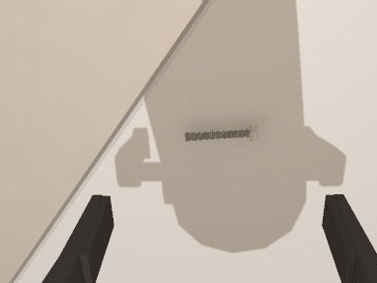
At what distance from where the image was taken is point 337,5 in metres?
0.19

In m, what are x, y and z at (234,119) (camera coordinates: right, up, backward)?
(0.024, 0.011, -0.218)

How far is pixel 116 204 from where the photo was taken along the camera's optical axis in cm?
24.8

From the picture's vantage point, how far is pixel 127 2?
840 mm

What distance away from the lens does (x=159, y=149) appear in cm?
22.9

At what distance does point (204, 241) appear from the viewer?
0.26 metres

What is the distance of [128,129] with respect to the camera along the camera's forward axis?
224 millimetres

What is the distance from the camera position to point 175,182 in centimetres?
23.8

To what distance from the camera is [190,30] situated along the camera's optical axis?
199 millimetres

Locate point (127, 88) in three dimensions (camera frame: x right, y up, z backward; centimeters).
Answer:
(-13.1, 11.6, -92.7)

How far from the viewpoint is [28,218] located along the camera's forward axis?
1.11 meters
